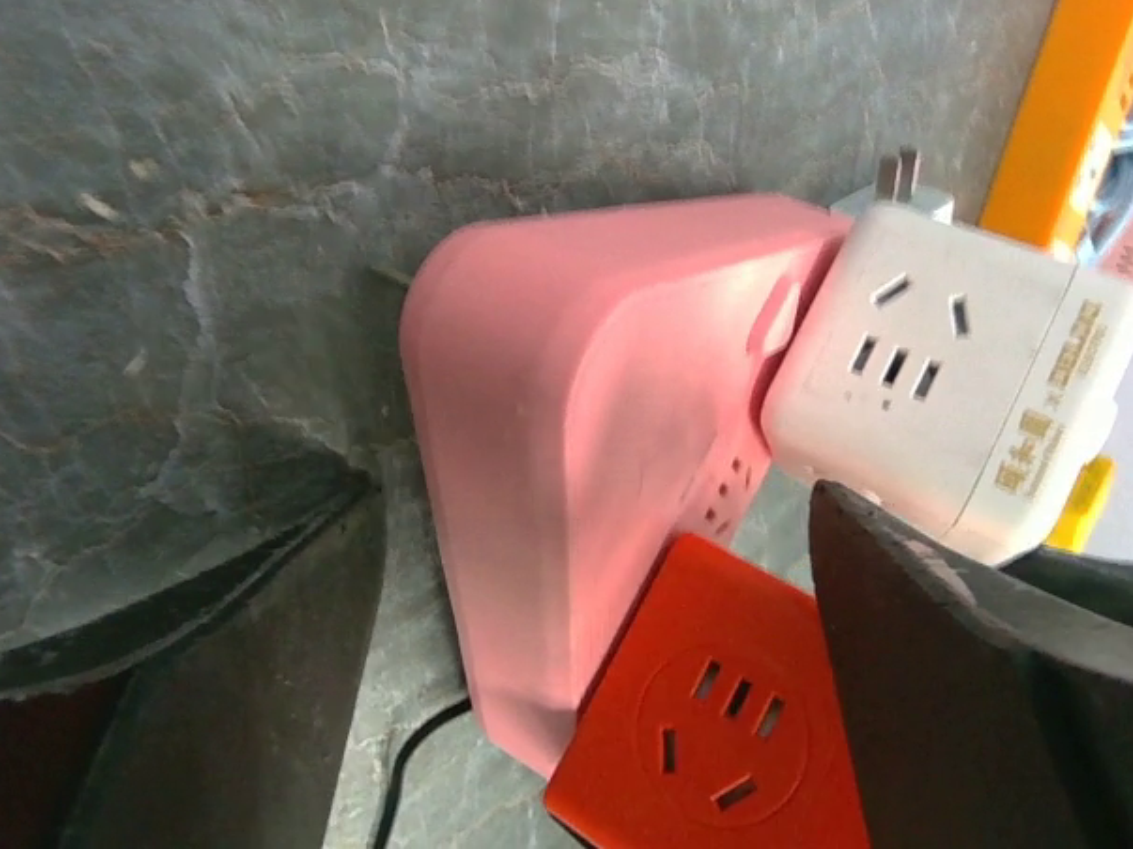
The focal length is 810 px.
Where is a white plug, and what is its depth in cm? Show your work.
Location: (938, 402)
Edge pixels: (811, 308), (1101, 444)
Size in pixels = √((1101 - 811)² + (444 - 308)²) = 320 px
True size ≈ 5.9 cm
Distance = focal length · true size / size in pixels = 810 · 5.9 / 320 = 14.9 cm
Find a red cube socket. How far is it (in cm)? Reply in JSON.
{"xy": [705, 763], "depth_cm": 14.3}
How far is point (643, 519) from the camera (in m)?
0.141
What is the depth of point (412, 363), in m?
0.114
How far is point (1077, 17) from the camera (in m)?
0.330
